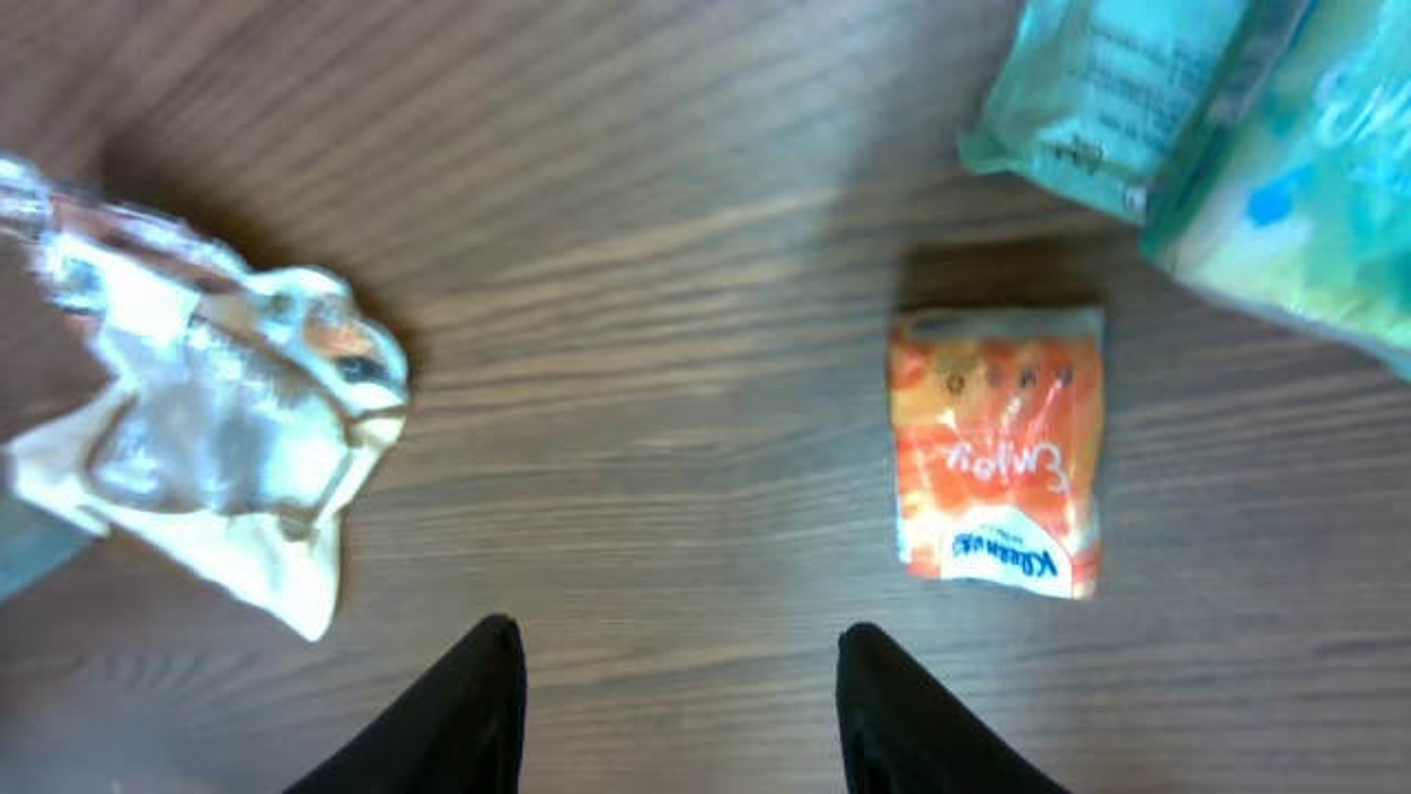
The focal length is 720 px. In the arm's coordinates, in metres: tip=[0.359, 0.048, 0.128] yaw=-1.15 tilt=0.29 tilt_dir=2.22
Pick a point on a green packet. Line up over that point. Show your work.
Green packet: at (1110, 67)
Going straight down, the gripper lands at: (830, 308)
Offset right in the image ≈ 0.052 m
Offset up in the image ≈ 0.068 m
Image right, in the arm's axes = (cos(yaw), sin(yaw)) = (cos(-1.15), sin(-1.15)) = (0.408, -0.913)
Image up, in the arm's axes = (-sin(yaw), cos(yaw)) = (0.913, 0.408)
Move = offset right × image right + offset up × image up = 0.052 × (0.408, -0.913) + 0.068 × (0.913, 0.408) = (0.083, -0.020) m
New position = tip + move = (0.359, 0.048) + (0.083, -0.020) = (0.442, 0.028) m
Length of the move = √(0.083² + (-0.020)²) = 0.085 m
Lined up already (within 0.02 m)? 0.085 ≥ 0.02, so no
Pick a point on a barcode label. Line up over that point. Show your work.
Barcode label: at (1226, 102)
Going straight down, the gripper lands at: (830, 308)
Offset right in the image ≈ 0.070 m
Offset up in the image ≈ 0.063 m
Image right, in the arm's axes = (cos(yaw), sin(yaw)) = (cos(-1.15), sin(-1.15)) = (0.408, -0.913)
Image up, in the arm's axes = (-sin(yaw), cos(yaw)) = (0.913, 0.408)
Move = offset right × image right + offset up × image up = 0.070 × (0.408, -0.913) + 0.063 × (0.913, 0.408) = (0.086, -0.038) m
New position = tip + move = (0.359, 0.048) + (0.086, -0.038) = (0.445, 0.010) m
Length of the move = √(0.086² + (-0.038)²) = 0.094 m
Lined up already (within 0.02 m)? 0.094 ≥ 0.02, so no
